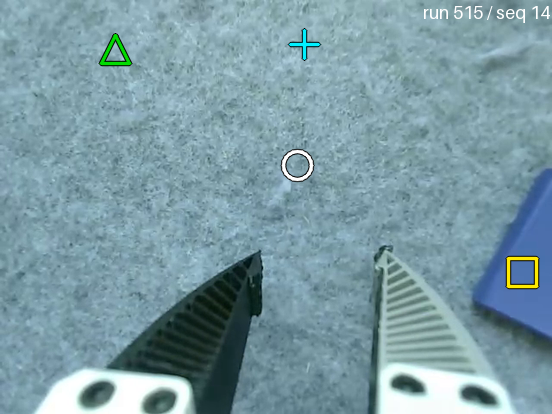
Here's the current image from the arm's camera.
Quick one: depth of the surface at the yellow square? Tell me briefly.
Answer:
11.9 centimetres, roughly.
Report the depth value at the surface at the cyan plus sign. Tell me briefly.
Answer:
The surface at the cyan plus sign sits about 13.4 centimetres away.
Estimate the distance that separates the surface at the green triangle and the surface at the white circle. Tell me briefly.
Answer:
approx 8.2 centimetres
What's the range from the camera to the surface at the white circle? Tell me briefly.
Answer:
The surface at the white circle sits about 13.7 centimetres away.
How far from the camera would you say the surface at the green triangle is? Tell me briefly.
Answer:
Somewhere near 14.8 centimetres.
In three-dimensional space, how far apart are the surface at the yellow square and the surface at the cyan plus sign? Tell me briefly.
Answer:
My estimate is 10.1 centimetres.
